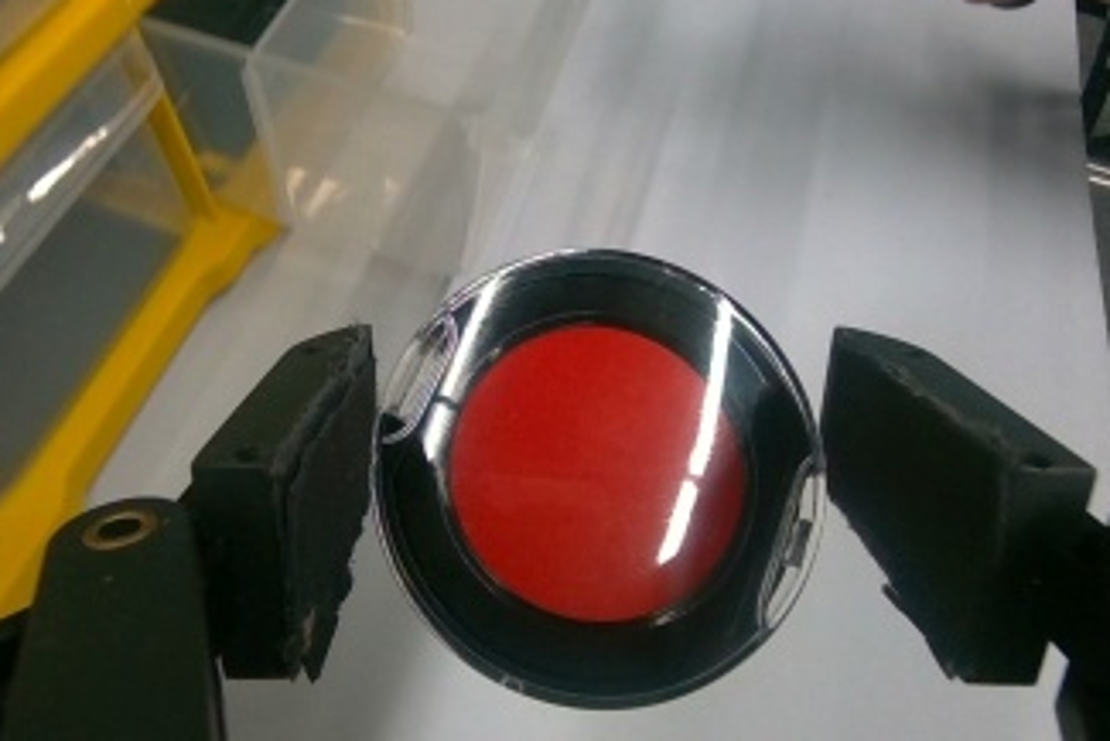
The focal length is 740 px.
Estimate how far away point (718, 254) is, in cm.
31.1
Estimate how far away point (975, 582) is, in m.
0.068
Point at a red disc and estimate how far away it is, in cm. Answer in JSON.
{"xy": [599, 476], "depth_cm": 8.4}
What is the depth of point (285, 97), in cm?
20.5
